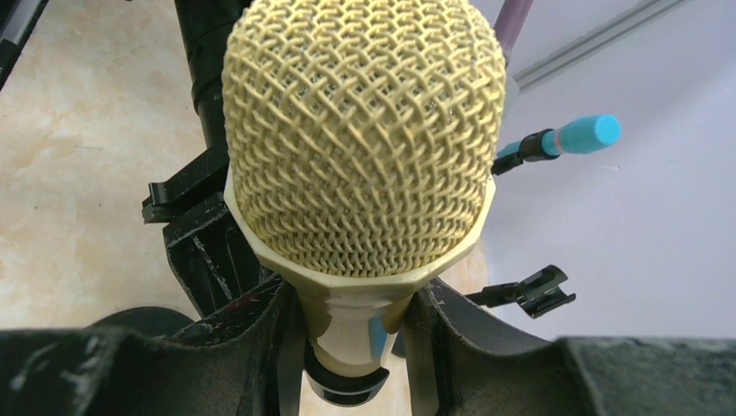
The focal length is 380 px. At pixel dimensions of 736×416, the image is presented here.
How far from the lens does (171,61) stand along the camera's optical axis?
377mm

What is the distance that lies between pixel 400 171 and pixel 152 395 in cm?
4.7

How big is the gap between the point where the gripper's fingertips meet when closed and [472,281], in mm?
563

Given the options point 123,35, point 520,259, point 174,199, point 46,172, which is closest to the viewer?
point 174,199

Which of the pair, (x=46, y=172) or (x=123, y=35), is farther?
(x=123, y=35)

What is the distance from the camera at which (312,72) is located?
6.2 centimetres

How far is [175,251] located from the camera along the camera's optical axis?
6.63 inches

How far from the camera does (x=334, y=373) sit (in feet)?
0.42

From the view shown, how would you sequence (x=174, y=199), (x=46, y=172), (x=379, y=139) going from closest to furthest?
(x=379, y=139) → (x=174, y=199) → (x=46, y=172)

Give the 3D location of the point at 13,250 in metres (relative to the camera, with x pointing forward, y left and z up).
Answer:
(0.247, 0.236, -0.027)

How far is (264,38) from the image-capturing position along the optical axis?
0.07 meters

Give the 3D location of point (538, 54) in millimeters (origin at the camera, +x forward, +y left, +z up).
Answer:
(758, -347, 318)

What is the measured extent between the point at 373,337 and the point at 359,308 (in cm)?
2.0

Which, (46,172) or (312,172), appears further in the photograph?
(46,172)

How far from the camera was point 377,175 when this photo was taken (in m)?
0.07

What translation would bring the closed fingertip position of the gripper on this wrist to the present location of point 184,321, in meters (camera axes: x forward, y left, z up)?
(0.155, 0.146, -0.070)

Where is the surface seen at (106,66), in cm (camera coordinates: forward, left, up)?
(32.9, 23.3, 12.8)

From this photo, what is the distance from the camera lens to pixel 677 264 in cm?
55.1

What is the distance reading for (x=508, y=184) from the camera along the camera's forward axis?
78.1 centimetres

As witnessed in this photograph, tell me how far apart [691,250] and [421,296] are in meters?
0.64

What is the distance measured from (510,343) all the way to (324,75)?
5.6 cm

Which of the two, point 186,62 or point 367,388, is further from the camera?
point 186,62

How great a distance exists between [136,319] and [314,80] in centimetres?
29.4

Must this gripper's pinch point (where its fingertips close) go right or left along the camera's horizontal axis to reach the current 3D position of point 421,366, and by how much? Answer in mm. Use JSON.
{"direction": "right", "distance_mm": 18}

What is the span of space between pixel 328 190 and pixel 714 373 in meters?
0.06

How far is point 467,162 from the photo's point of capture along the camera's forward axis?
70 millimetres

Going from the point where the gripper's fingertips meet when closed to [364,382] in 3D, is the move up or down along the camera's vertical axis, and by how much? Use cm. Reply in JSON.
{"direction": "down", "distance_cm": 4.1}
